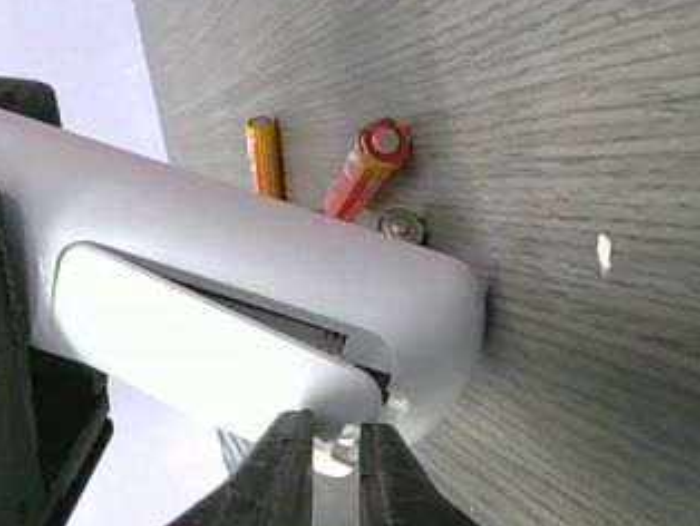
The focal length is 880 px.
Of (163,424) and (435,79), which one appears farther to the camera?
(163,424)

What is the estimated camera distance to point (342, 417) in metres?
0.149

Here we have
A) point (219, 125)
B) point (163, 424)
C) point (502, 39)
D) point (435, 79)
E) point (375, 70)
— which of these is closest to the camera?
point (502, 39)

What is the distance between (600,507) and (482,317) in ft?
0.131

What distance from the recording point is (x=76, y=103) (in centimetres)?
70.2

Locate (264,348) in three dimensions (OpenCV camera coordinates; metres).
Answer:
(-0.014, 0.014, 0.146)

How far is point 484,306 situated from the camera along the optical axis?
0.161m

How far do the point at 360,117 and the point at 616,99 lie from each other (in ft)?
0.337

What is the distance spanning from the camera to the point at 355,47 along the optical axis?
19.9 centimetres

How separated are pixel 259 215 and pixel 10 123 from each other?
1.80 inches

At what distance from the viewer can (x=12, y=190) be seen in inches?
5.72

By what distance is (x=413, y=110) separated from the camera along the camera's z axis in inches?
6.87

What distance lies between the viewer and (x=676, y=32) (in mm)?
96

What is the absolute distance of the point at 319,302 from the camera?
149 mm

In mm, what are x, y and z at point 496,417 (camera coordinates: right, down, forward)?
(28, 30, 167)

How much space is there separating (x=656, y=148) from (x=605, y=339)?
31 mm

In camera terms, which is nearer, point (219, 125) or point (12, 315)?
point (12, 315)

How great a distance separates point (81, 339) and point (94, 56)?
1.951 feet

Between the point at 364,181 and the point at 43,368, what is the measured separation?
8.3 cm

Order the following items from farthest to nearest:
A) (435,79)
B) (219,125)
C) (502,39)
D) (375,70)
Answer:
1. (219,125)
2. (375,70)
3. (435,79)
4. (502,39)

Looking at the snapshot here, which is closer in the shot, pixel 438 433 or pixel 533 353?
pixel 533 353

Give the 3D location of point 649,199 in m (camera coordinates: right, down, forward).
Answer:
(0.036, -0.008, 0.107)

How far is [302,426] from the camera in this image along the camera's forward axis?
0.136 m
